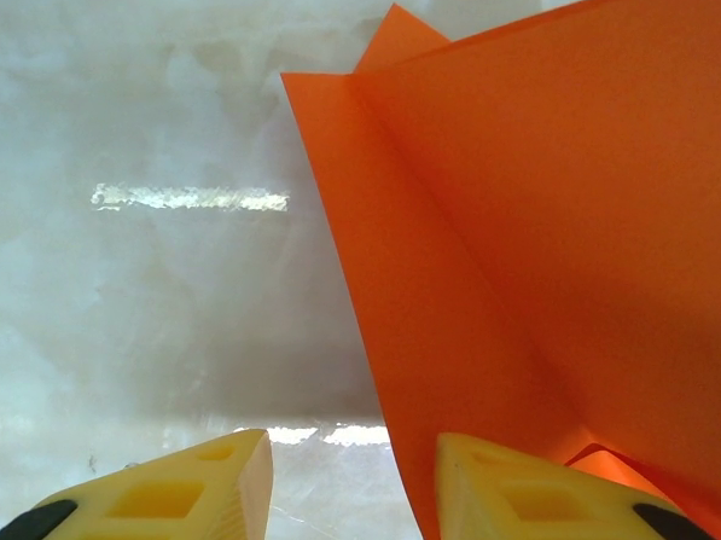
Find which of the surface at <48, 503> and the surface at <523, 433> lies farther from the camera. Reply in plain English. The surface at <523, 433>, I'd say.
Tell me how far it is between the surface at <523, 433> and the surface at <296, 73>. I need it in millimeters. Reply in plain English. About 89 millimeters, straight-line.
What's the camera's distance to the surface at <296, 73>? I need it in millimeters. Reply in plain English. About 102 millimeters.
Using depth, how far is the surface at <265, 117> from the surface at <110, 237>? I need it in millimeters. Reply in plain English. Estimated: 44 millimeters.
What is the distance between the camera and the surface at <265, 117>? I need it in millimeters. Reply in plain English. That's 103 millimeters.
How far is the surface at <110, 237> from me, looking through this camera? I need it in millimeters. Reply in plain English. Close to 107 millimeters.
